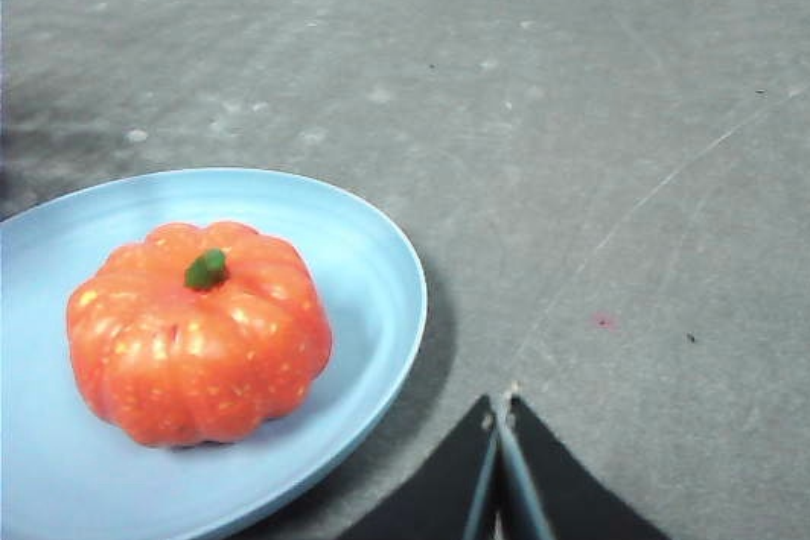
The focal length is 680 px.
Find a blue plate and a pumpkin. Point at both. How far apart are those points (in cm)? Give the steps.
Blue plate: at (93, 499), depth ≈ 22.2 cm
Pumpkin: at (201, 332), depth ≈ 20.5 cm
Gap in the image plane ≈ 6.9 cm
Depth gap = 22.2 - 20.5 = 1.7 cm
Straight-line distance = sqrt(gap in the image plane^2 + depth gap^2) = sqrt(6.9^2 + 1.7^2) = 7.1 cm
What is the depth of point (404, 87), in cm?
45.8
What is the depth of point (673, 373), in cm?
27.1
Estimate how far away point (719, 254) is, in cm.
32.7
